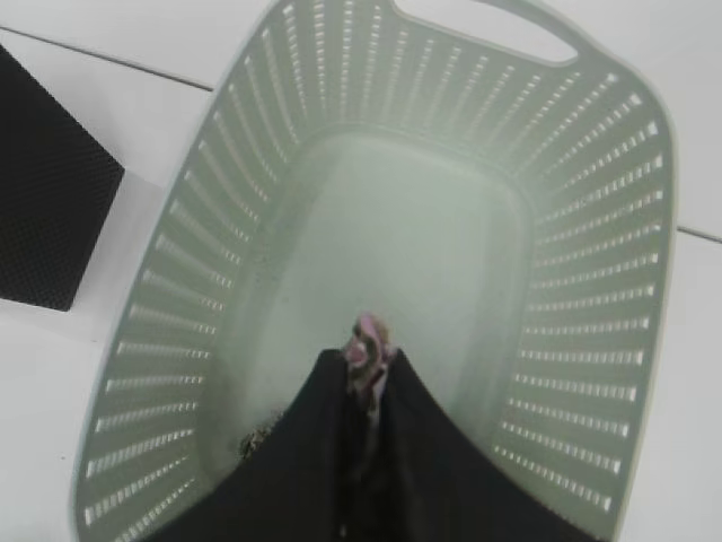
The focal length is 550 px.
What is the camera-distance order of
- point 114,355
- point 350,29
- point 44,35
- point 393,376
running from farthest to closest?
1. point 44,35
2. point 350,29
3. point 114,355
4. point 393,376

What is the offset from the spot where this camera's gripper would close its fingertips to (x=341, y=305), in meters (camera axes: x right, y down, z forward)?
(-0.009, 0.000, 0.132)

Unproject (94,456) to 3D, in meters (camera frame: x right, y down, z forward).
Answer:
(-0.076, 0.059, 0.159)

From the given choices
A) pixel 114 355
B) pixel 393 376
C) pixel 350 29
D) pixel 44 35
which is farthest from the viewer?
pixel 44 35

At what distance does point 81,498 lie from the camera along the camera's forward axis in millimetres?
152

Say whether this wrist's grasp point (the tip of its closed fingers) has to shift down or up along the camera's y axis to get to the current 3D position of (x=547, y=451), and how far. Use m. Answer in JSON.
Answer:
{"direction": "down", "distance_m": 0.049}

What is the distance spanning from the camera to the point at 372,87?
0.245m

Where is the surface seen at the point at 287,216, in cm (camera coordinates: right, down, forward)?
(-3.6, -1.6, 26.1)

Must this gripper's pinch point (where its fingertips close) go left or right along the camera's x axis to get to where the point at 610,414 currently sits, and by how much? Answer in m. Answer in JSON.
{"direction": "right", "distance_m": 0.082}

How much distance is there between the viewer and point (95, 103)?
0.887 ft

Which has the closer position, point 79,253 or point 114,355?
point 114,355

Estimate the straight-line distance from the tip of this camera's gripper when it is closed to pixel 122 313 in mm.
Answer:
80

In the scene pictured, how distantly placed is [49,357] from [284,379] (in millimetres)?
102

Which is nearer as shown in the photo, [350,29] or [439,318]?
[350,29]

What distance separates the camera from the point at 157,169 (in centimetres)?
26.5

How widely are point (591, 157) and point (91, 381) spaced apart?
0.228 metres

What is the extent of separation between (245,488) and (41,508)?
8.34 inches

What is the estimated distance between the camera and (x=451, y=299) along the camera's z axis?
0.258 metres

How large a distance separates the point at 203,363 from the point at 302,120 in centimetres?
11.6

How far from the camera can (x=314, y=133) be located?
0.870 ft

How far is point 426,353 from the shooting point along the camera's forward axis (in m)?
0.251

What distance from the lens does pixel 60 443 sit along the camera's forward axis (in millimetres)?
235

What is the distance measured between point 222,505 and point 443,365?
0.634ft

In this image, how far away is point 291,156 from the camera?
263 mm

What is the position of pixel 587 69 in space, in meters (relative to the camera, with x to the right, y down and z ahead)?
(0.079, -0.064, 0.197)

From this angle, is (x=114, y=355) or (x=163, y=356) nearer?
(x=114, y=355)

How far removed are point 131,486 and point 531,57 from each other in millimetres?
202
